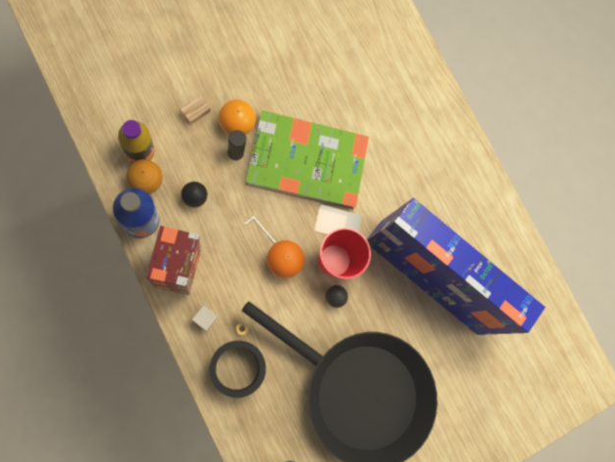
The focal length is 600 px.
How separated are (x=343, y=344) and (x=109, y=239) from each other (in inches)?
42.21

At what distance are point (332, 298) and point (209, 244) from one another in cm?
25.1

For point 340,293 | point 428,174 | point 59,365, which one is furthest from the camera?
point 59,365

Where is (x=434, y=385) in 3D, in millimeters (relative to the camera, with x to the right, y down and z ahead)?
(233, 282, 1091)

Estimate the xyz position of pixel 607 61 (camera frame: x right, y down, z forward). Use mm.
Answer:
(1164, -659, 2311)

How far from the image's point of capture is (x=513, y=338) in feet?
3.870

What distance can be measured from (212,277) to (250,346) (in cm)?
15.1

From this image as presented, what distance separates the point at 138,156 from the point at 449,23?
5.128 feet

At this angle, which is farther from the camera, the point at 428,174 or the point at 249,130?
the point at 428,174

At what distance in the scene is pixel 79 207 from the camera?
1892 millimetres

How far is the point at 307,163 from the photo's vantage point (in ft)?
3.788

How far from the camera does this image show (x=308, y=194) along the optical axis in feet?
3.751

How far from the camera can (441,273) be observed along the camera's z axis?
3.353ft

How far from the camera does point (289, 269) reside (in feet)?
3.525

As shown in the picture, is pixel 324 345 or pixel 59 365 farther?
pixel 59 365

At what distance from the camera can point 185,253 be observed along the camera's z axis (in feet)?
3.100

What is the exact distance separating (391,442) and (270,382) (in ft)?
0.822

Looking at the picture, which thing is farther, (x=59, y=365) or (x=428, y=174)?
(x=59, y=365)

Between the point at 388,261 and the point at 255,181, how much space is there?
0.301 m

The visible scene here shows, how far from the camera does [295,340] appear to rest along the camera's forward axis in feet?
3.464

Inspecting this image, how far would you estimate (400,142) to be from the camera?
121.9 centimetres

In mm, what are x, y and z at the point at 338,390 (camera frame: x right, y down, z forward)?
(57, 294, 1102)

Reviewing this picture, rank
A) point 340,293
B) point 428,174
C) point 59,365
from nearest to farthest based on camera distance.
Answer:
point 340,293, point 428,174, point 59,365
